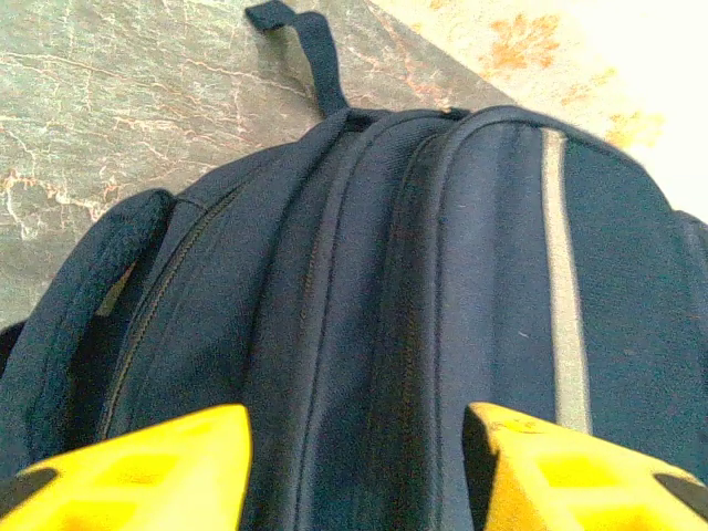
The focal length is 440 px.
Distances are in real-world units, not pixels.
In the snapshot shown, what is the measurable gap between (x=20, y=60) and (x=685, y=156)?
1.630 ft

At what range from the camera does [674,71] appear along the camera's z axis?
1.054ft

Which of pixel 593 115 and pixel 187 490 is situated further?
pixel 593 115

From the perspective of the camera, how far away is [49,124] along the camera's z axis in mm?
184

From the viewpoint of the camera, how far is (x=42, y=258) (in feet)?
0.561

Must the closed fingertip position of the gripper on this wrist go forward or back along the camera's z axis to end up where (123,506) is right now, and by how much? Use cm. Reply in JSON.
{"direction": "back", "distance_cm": 3.5}

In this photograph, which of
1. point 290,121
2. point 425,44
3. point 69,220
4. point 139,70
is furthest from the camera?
point 425,44

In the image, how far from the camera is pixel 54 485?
0.206 ft

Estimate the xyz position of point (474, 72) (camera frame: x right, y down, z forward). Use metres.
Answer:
(0.100, -0.154, 0.344)

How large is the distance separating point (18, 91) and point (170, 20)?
0.083m

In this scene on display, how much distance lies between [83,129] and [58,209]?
39 mm

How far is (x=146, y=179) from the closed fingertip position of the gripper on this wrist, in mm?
159

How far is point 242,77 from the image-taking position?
0.775ft

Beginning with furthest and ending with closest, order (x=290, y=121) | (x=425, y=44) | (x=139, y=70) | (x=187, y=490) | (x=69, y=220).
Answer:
(x=425, y=44), (x=290, y=121), (x=139, y=70), (x=69, y=220), (x=187, y=490)

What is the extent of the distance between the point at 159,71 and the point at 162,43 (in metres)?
0.016

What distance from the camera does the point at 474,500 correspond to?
8.6cm

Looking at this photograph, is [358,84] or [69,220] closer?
[69,220]

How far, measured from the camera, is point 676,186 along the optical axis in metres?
0.433

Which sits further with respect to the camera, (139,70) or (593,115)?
(593,115)

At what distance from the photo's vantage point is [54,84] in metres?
0.189

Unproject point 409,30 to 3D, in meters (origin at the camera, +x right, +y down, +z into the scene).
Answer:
(0.044, -0.170, 0.311)

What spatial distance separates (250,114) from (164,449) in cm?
19.7

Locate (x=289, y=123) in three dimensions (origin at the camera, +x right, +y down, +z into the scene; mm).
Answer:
(-33, -81, 244)

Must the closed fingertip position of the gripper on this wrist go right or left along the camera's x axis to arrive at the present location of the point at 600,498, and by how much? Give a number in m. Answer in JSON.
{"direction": "right", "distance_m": 0.032}

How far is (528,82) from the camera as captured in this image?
1.158 feet

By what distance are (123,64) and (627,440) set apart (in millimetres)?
270

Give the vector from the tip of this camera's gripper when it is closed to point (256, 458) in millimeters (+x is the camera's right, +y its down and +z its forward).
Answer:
(-25, 15, 19)
